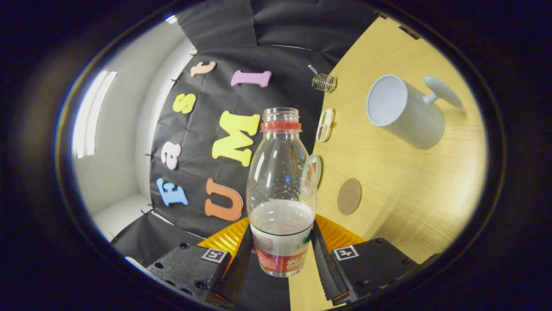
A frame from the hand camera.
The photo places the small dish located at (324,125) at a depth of 66.5 cm.
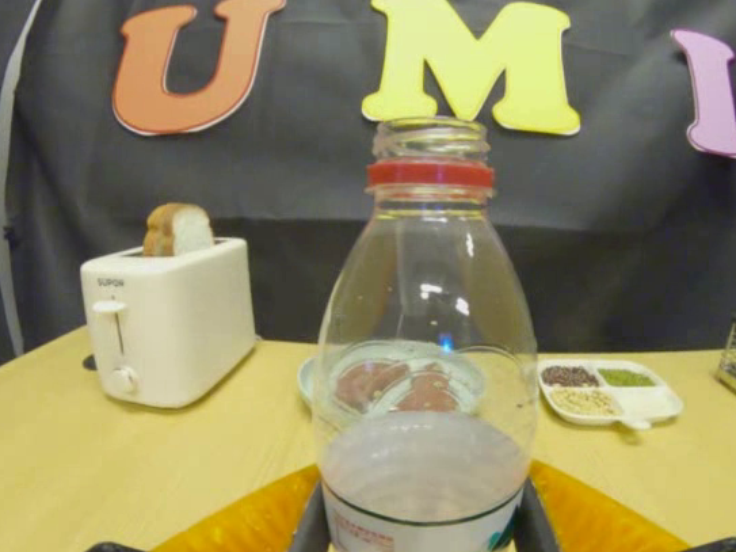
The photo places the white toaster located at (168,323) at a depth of 38.3 cm.
